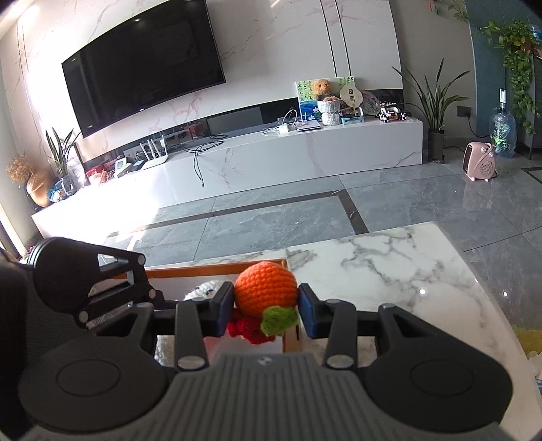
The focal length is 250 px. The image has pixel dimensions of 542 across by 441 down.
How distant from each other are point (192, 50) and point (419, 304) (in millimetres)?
1691

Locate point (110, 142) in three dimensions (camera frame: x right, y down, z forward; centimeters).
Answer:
(-126.4, -68.6, 166.9)

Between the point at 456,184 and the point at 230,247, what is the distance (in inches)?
54.00

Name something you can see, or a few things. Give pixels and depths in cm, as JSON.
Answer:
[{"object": "white marble table", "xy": [390, 268], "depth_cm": 34.4}, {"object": "orange crochet fruit", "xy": [266, 292], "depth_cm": 11.3}]

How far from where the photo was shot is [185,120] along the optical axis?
1605 millimetres

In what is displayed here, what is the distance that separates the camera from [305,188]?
4.946 feet

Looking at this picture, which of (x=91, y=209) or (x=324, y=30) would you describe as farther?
(x=91, y=209)

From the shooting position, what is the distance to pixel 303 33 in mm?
1268

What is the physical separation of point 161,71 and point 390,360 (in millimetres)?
1796

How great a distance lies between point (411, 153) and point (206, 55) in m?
1.471

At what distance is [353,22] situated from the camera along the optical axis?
1.193 metres

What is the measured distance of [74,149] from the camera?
165.3 cm

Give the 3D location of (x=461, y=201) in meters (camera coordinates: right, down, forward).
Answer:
(1.042, -0.145, 1.069)

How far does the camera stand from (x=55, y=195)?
169.9cm

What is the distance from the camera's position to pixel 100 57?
1194 mm

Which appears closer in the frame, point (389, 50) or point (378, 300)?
point (378, 300)

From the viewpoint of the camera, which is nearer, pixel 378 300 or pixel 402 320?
pixel 402 320

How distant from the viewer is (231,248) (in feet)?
3.893
